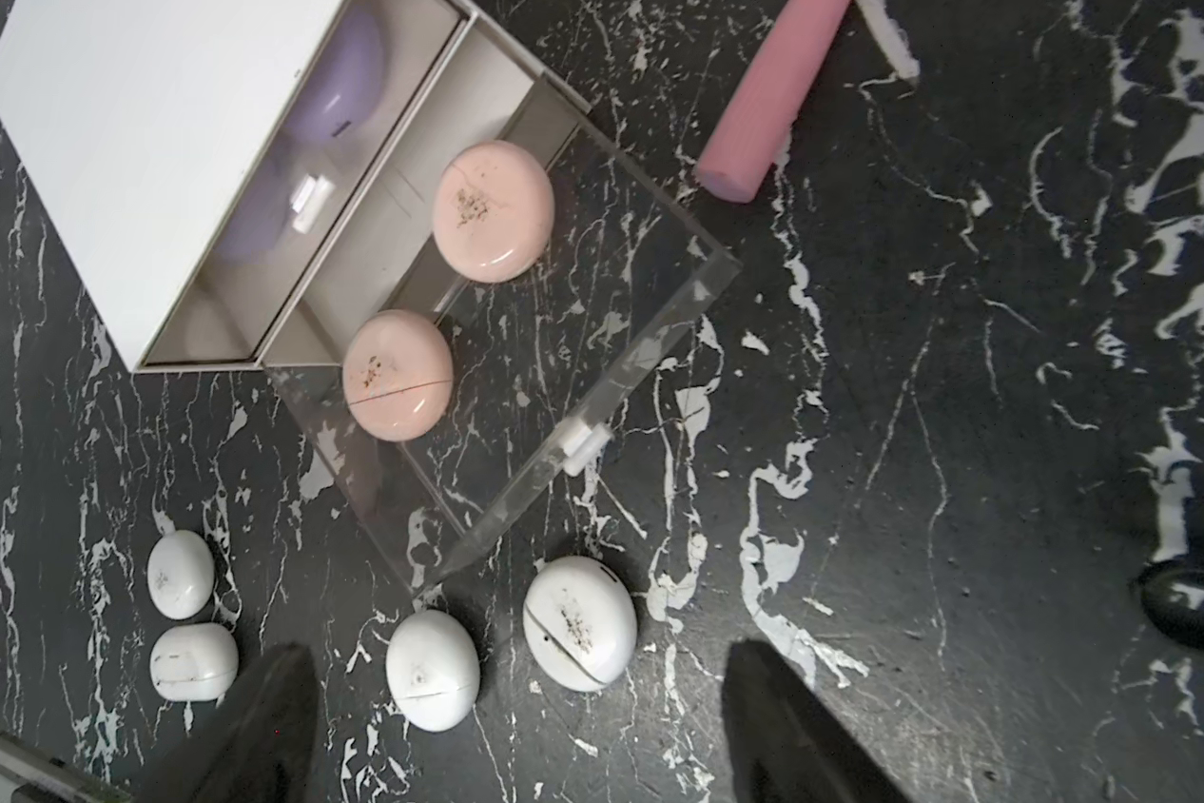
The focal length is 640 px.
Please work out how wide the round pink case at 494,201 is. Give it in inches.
I'd estimate 2 in.
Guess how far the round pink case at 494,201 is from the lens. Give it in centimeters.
The depth is 23 cm.
